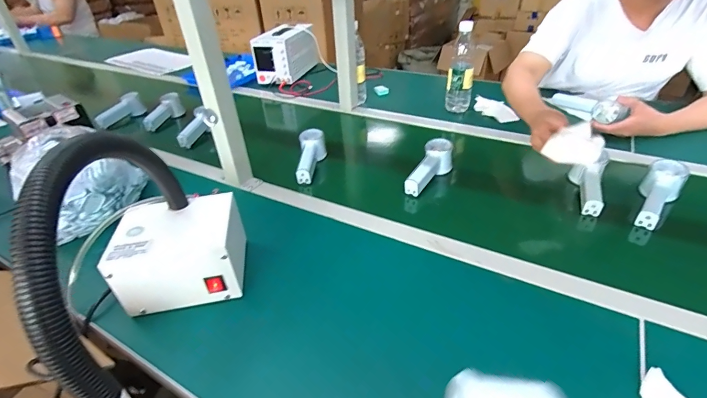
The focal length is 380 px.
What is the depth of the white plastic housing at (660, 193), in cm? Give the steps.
Endpoints: (675, 160), (638, 227)
Real span: about 13.3 cm
Apparent span = sqrt((675 - 638)^2 + (227 - 160)^2) = 77 px
Depth = focal length * real span / apparent span = 380 * 13.3 / 77 = 65.6 cm
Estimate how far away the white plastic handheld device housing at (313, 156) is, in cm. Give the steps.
Endpoints: (313, 128), (308, 185)
Real span: about 12.5 cm
Apparent span = sqrt((313 - 308)^2 + (185 - 128)^2) = 57 px
Depth = focal length * real span / apparent span = 380 * 12.5 / 57 = 83.3 cm
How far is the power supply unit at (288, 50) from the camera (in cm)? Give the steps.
Endpoints: (251, 54), (318, 54)
Real span: about 23.8 cm
Apparent span = 318 - 251 = 67 px
Depth = focal length * real span / apparent span = 380 * 23.8 / 67 = 135.0 cm
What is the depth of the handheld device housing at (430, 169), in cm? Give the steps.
Endpoints: (448, 139), (416, 197)
Real span: about 13.3 cm
Apparent span = sqrt((448 - 416)^2 + (197 - 139)^2) = 66 px
Depth = focal length * real span / apparent span = 380 * 13.3 / 66 = 76.6 cm
